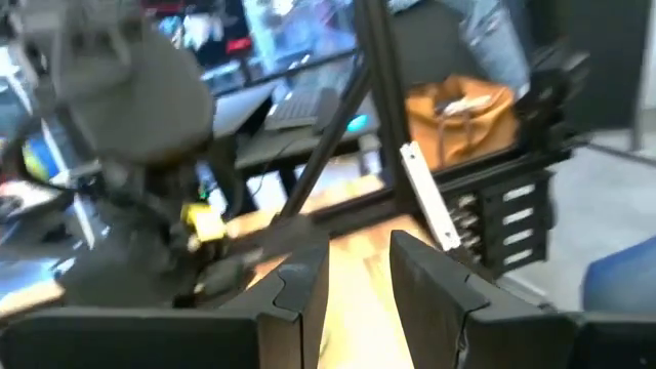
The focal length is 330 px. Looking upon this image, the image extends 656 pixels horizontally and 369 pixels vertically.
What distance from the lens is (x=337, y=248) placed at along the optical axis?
0.492 meters

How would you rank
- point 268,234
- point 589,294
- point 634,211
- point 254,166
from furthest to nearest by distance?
point 634,211
point 254,166
point 589,294
point 268,234

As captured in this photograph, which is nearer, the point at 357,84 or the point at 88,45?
the point at 88,45

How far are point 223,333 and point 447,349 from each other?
0.167 feet

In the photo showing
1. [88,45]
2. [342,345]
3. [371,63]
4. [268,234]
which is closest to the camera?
[88,45]

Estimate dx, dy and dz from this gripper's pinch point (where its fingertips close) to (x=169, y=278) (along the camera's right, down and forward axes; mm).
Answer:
(-92, 27, 58)

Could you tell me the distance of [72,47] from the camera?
0.141 metres

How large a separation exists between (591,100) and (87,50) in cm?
207.9

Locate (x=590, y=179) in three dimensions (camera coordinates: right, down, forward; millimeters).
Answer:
(1222, -37, 1545)

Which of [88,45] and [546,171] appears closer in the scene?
[88,45]

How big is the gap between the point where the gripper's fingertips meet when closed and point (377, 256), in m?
0.352

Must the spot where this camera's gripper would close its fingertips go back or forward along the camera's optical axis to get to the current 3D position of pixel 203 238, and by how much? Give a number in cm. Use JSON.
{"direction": "forward", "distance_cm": 6.9}

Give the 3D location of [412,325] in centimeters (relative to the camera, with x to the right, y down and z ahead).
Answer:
(2.2, 3.7, 8.9)

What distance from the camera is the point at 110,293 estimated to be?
0.160m

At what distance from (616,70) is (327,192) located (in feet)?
5.574

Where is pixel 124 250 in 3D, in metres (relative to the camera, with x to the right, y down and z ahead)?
(-0.102, 0.031, 0.163)

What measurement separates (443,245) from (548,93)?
0.897 feet

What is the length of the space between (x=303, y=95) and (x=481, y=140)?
2.002 feet

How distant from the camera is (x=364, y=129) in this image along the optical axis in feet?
2.460

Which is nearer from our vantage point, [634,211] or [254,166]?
[254,166]

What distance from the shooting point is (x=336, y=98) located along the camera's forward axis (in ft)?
3.289

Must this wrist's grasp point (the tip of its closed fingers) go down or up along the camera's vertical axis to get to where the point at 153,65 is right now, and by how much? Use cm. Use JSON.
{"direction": "up", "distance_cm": 7.8}

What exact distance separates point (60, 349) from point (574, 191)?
1.868 m

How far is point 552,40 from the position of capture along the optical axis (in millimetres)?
451

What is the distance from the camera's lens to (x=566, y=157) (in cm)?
52.7

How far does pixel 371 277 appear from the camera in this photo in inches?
16.36

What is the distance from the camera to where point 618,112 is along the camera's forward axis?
5.254 ft
